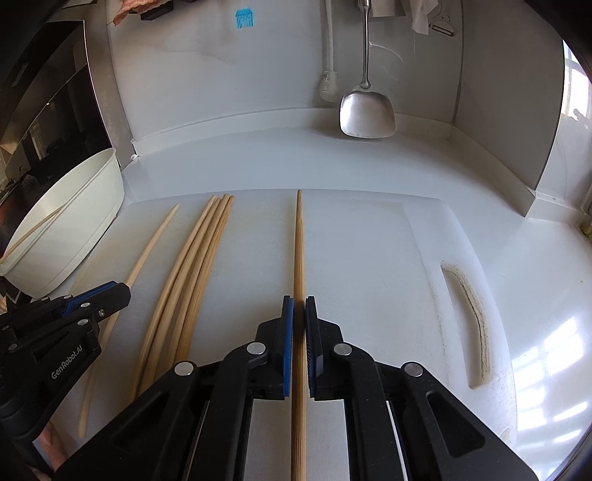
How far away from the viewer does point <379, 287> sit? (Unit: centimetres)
14.1 centimetres

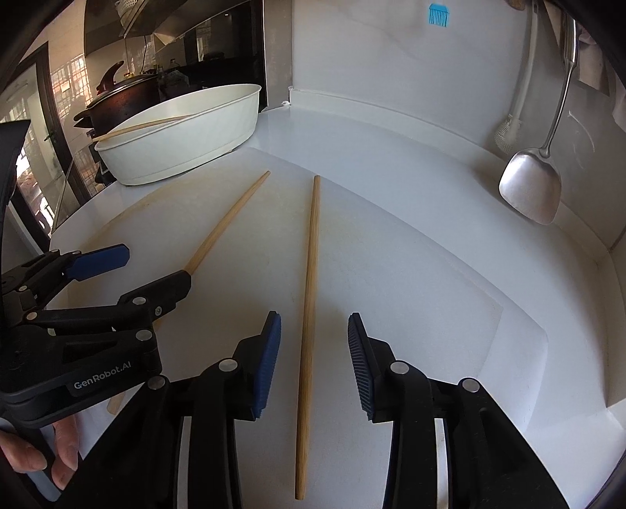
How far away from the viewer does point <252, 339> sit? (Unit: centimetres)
9.3 centimetres

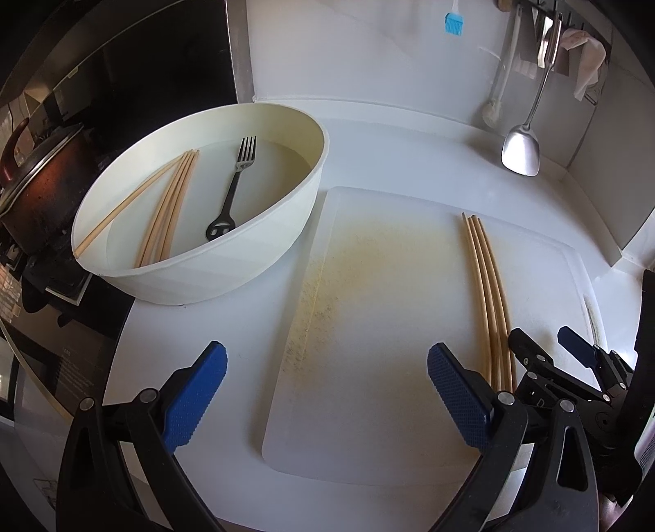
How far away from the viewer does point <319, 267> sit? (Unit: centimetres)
20.9 centimetres

